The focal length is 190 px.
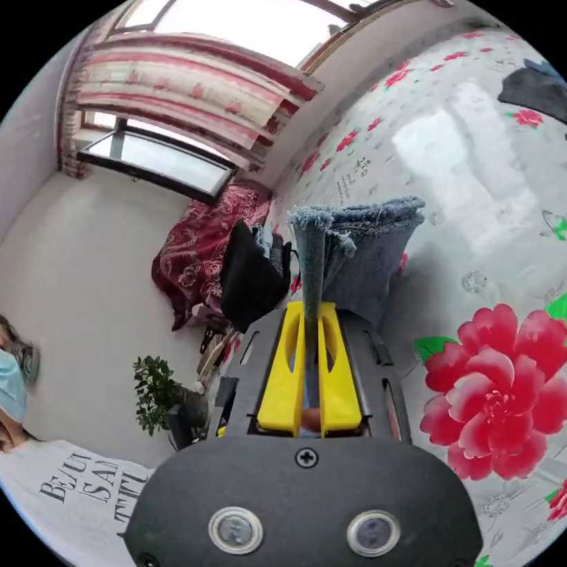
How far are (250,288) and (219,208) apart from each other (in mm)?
1099

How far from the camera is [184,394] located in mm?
897

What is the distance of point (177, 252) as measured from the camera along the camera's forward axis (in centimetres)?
125.9

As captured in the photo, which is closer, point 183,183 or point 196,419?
point 196,419

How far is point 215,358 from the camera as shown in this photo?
107.3 centimetres

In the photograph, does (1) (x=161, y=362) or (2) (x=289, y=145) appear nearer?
(1) (x=161, y=362)

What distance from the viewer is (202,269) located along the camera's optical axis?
4.007ft

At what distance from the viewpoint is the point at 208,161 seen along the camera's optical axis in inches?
67.66

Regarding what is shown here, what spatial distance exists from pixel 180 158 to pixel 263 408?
87.97 inches

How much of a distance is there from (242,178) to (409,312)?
1.88 metres

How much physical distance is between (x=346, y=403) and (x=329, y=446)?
0.02 metres

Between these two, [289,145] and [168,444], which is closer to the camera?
[168,444]

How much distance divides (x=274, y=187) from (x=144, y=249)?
1.32 metres

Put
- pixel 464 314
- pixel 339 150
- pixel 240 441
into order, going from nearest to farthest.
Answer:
pixel 240 441, pixel 464 314, pixel 339 150

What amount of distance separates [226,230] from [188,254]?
32.9 centimetres

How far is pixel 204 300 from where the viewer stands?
4.066ft

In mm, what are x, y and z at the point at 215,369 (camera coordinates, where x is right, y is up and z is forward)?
(-446, -536, 1122)

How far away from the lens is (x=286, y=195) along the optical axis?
1294 mm

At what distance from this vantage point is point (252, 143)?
4.530ft

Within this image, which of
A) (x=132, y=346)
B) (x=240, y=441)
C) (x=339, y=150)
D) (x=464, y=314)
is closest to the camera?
(x=240, y=441)

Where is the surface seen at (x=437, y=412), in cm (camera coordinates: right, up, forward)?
(18.9, -15.3, 15.5)

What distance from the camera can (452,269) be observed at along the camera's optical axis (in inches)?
8.52

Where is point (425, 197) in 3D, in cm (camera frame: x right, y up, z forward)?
(27.2, 17.8, 30.2)
